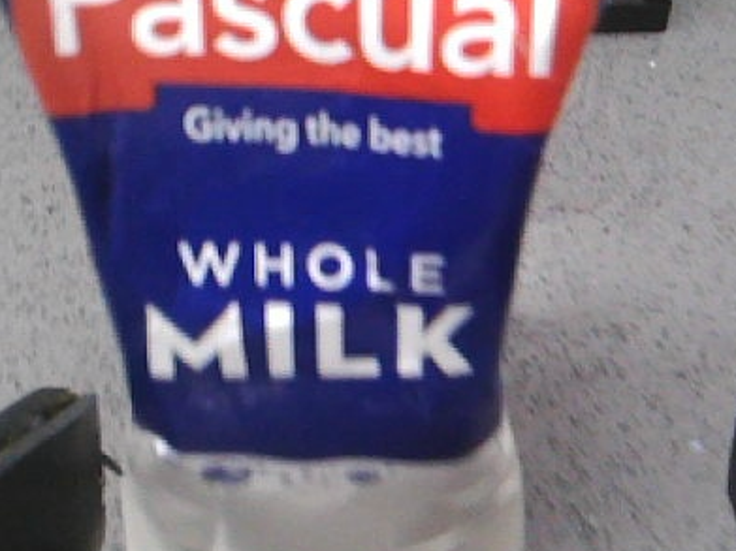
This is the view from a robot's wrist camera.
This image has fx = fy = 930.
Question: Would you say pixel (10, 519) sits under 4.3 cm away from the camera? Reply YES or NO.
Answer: NO

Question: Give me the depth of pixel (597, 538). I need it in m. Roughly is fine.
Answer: It's roughly 0.23 m from the lens.

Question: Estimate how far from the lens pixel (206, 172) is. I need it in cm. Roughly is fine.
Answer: The depth is 9 cm.

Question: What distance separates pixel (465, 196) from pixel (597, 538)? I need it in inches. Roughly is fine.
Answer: Looks like 7 in.

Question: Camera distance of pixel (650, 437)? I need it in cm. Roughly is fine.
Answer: It's 26 cm away.

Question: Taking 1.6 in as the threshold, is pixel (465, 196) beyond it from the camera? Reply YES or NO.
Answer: YES

